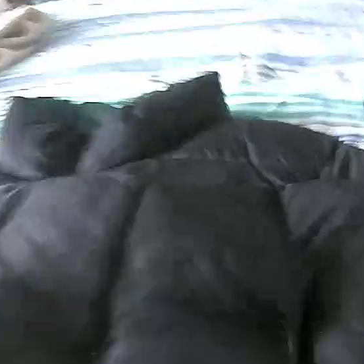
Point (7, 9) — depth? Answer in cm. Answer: 153 cm.
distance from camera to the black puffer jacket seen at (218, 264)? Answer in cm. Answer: 18 cm.
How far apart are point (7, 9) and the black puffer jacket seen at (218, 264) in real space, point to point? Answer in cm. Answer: 174 cm.
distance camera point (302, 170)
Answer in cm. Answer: 26 cm.
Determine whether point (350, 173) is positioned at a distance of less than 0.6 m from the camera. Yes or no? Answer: Yes.
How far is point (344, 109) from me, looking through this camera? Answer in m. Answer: 0.39 m.
